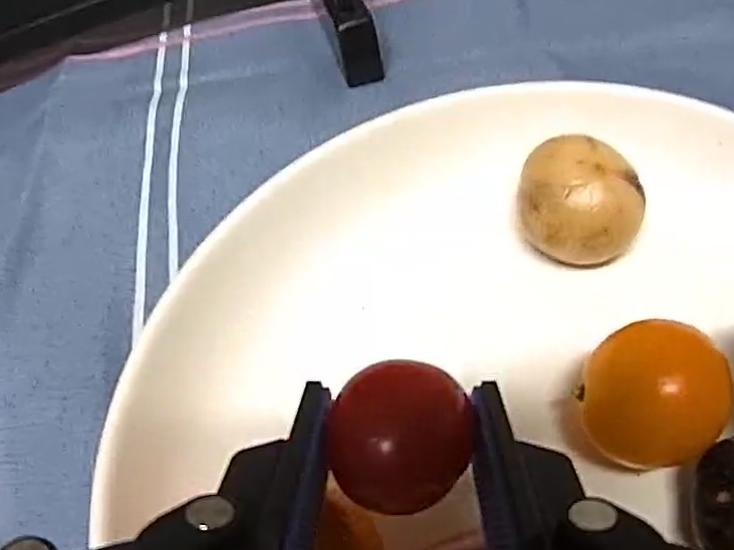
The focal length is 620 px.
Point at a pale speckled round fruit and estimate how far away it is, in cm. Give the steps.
Location: (581, 214)
Edge pixels: (577, 267), (584, 135)
Apparent span = √((584 − 577)² + (267 − 135)²) = 132 px
True span ≈ 4.0 cm
Distance from the camera = focal length × true span ÷ apparent span = 620 × 4.0 ÷ 132 = 18.8 cm
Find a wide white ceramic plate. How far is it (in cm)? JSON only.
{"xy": [399, 187], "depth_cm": 19.0}
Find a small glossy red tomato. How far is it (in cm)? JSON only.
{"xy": [399, 435], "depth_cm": 10.5}
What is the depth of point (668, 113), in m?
0.191
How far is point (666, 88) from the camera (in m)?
0.232
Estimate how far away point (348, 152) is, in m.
0.185
